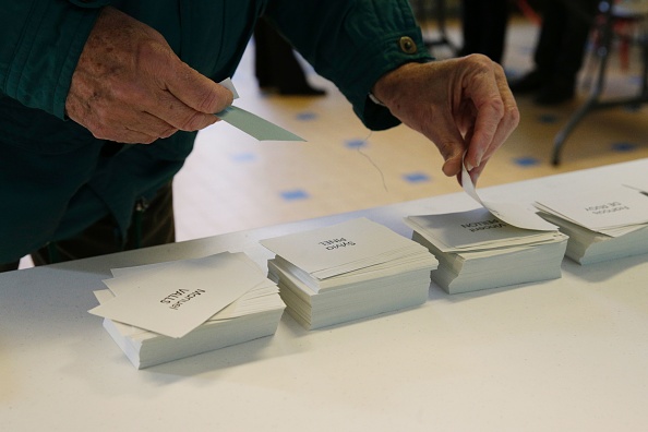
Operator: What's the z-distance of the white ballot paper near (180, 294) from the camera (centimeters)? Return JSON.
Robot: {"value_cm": 107.4}
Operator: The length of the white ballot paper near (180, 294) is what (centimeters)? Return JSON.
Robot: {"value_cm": 14.8}
